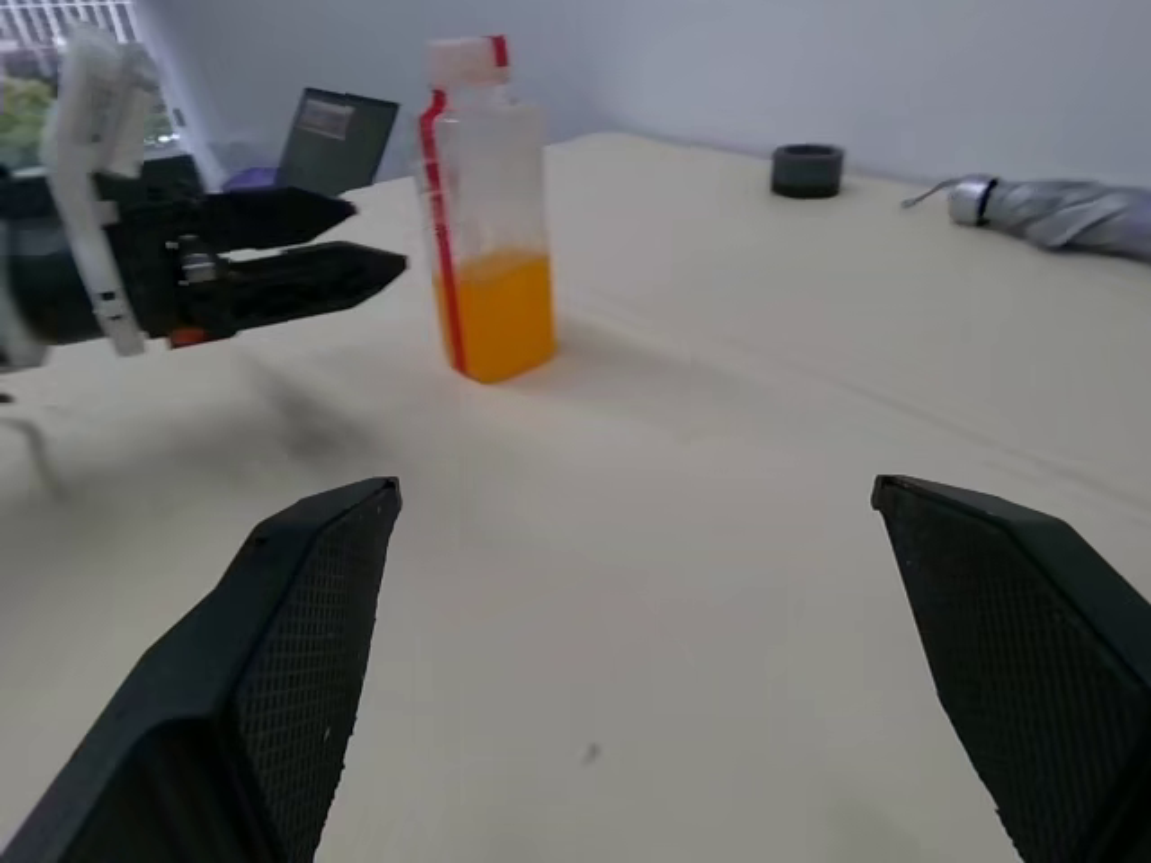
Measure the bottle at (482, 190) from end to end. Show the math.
Physical span ≈ 16.5 cm
Edges: (473, 39), (494, 382)
Apparent span = √((494 − 473)² + (382 − 39)²) = 344 px
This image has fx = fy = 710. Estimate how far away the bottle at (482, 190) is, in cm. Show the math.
Distance = focal length × physical span / apparent span = 710 × 16.5 / 344 = 34.1 cm
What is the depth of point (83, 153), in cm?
25.5
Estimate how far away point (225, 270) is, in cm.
29.0
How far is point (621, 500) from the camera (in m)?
0.285
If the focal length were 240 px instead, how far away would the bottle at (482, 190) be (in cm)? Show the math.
Distance = focal length × physical span / apparent span = 240 × 16.5 / 344 = 11.5 cm
